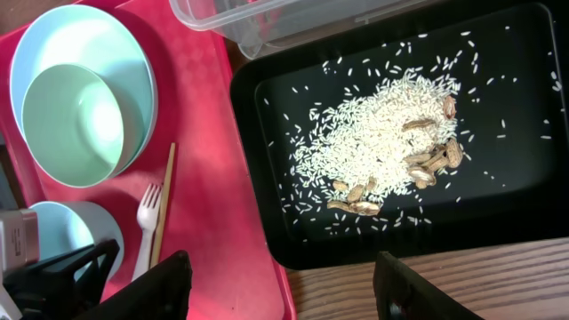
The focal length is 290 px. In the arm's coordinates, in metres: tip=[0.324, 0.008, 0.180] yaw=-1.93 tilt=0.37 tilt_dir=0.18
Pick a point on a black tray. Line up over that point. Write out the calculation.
Black tray: at (533, 204)
Spot straight below the gripper: (320, 174)
Gap right in the picture: about 0.180 m
Gap up in the picture: about -0.018 m
Picture right, in the arm's axes = (cos(yaw), sin(yaw)) = (cos(-1.93), sin(-1.93)) = (-0.352, -0.936)
Picture up, in the arm's axes = (-sin(yaw), cos(yaw)) = (0.936, -0.352)
Move = gap right * picture right + gap up * picture up = 0.180 * (-0.352, -0.936) + (-0.018) * (0.936, -0.352) = (-0.080, -0.162) m
New position = tip + move = (0.324, 0.008) + (-0.080, -0.162) = (0.244, -0.154) m
Length of the move = sqrt((-0.080)^2 + (-0.162)^2) = 0.181 m
Lined up before the move (within 0.02 m)? 0.181 >= 0.02, so no
